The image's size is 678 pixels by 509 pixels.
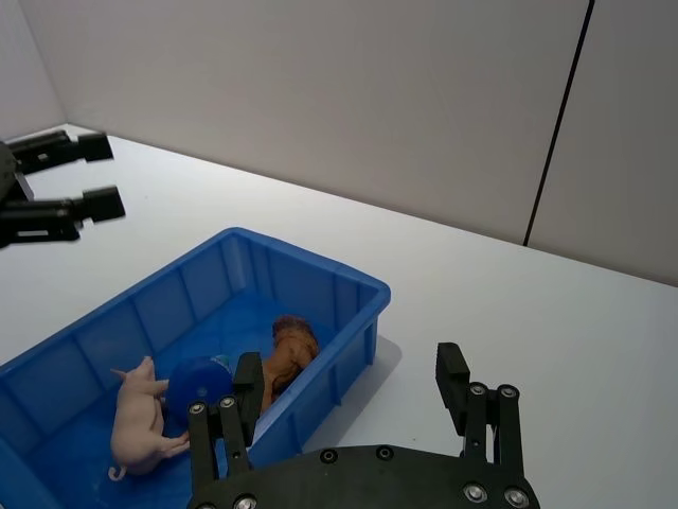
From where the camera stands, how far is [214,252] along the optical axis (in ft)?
1.263

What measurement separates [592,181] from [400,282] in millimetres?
221

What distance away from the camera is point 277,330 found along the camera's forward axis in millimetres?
346

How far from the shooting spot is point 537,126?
42.5cm

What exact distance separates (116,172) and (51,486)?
52.9 centimetres

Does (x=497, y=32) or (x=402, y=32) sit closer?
(x=497, y=32)

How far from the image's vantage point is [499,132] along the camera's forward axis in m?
0.449

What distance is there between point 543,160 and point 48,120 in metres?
0.945

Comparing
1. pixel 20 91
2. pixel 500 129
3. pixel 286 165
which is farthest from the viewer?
pixel 20 91

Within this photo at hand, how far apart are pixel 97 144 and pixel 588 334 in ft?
1.412

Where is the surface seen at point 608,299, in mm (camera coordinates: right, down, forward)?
(269, 44, 410)

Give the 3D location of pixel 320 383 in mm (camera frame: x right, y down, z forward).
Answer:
(-11, 86, 279)

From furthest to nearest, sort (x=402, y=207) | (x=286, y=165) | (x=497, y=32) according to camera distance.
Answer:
(x=286, y=165) > (x=402, y=207) > (x=497, y=32)

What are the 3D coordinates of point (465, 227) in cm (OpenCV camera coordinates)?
(16.2, -3.5, 52.7)

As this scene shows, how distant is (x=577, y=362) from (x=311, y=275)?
23.7 centimetres

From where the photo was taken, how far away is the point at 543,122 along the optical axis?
42.1 centimetres

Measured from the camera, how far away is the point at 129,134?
2.669ft

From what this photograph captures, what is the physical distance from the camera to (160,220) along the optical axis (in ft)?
1.852

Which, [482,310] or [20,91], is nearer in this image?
[482,310]

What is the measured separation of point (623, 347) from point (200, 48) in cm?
64.2

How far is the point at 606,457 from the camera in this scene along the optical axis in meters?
0.282

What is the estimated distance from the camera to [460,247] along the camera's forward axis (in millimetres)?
487

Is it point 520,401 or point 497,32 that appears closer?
point 520,401
